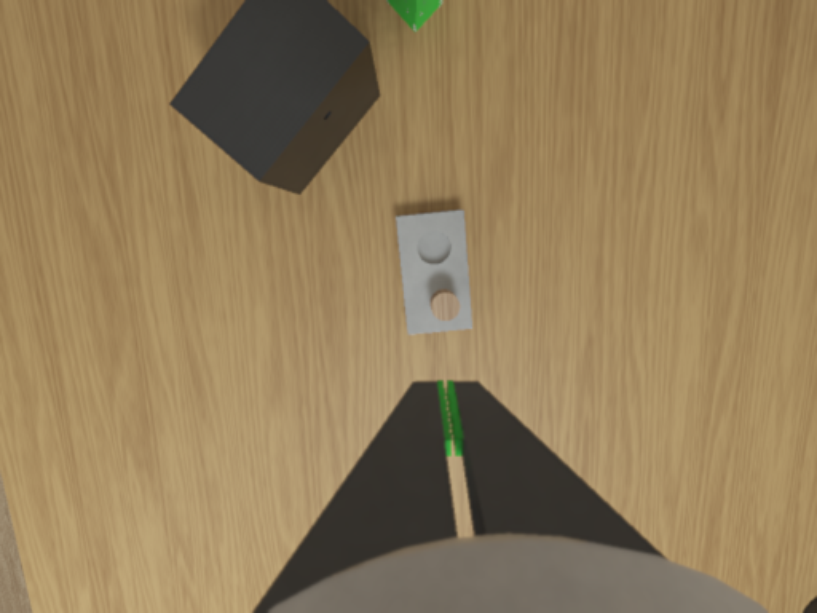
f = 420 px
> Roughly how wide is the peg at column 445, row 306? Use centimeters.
2 centimetres.
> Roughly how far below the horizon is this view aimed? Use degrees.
80°.
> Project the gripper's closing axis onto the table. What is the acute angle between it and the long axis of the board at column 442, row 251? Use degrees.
85°.
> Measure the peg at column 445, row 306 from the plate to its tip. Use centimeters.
2 centimetres.
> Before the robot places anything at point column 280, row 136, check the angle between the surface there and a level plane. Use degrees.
1°.
